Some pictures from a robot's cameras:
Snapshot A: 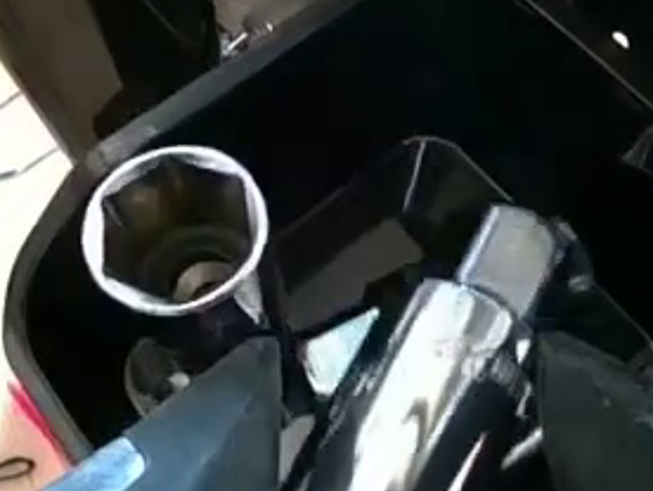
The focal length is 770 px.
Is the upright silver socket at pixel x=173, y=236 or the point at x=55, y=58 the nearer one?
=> the upright silver socket at pixel x=173, y=236
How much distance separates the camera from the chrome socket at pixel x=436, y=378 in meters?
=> 0.117 m
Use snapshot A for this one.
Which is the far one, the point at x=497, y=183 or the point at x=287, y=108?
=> the point at x=497, y=183
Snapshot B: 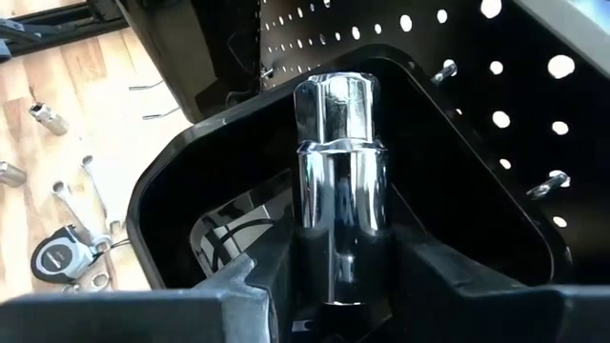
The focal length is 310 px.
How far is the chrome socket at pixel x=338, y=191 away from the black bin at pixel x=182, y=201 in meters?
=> 0.065 m
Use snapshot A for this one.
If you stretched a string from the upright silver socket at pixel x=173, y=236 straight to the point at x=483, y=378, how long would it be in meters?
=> 0.055 m
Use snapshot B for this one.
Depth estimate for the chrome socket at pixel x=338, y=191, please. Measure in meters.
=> 0.079 m
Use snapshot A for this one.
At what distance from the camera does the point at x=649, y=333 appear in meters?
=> 0.159 m
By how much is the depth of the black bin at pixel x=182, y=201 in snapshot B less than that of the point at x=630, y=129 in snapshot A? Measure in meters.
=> 0.021 m
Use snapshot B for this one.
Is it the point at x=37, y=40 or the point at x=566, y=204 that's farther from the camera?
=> the point at x=37, y=40
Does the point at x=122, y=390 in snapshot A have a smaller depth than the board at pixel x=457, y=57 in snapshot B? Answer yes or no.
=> no
